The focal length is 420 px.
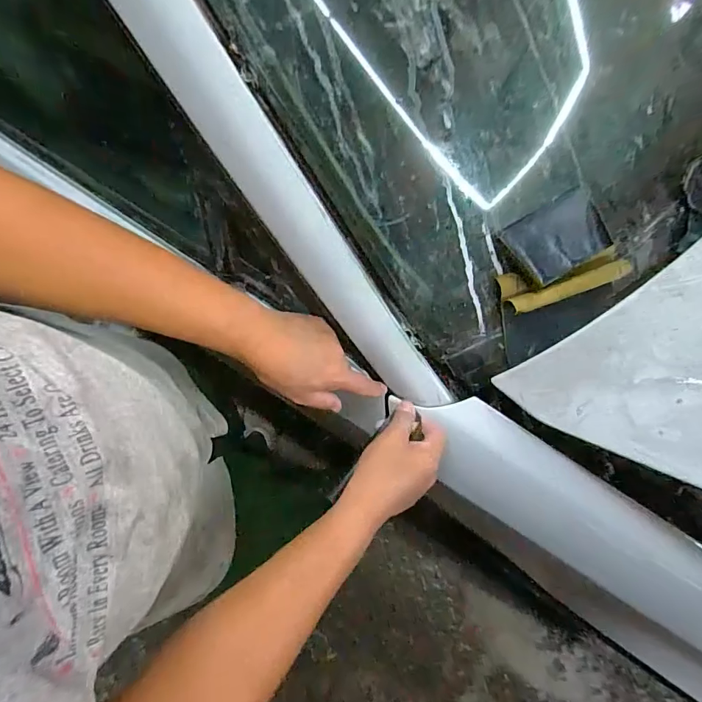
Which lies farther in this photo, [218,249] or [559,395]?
[218,249]

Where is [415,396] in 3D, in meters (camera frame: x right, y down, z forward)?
(0.073, 0.051, 0.482)

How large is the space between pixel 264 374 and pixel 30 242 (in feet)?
0.676

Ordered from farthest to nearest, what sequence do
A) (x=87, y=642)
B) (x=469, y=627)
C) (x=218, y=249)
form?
(x=469, y=627), (x=218, y=249), (x=87, y=642)

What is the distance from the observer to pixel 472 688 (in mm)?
1206

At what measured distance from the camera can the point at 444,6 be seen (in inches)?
13.92

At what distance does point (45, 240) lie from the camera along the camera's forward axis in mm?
292

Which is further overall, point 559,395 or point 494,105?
point 559,395

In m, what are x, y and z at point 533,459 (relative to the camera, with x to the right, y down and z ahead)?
(0.213, 0.126, 0.493)

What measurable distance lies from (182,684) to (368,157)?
1.462 ft

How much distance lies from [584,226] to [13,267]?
20.00 inches

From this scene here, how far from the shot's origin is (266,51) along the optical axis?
335mm

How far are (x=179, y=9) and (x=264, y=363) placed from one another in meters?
0.281

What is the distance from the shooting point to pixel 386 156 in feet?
1.247

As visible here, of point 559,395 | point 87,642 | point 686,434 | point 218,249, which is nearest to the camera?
point 87,642

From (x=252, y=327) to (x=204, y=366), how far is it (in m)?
0.481

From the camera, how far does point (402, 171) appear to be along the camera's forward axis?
38.7 cm

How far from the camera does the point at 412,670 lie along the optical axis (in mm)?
1247

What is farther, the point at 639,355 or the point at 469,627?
the point at 469,627

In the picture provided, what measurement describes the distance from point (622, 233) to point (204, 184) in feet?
1.480

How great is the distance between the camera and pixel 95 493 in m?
0.276

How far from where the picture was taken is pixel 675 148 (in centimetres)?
46.1

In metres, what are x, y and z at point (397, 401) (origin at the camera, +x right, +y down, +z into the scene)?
(0.055, 0.059, 0.495)
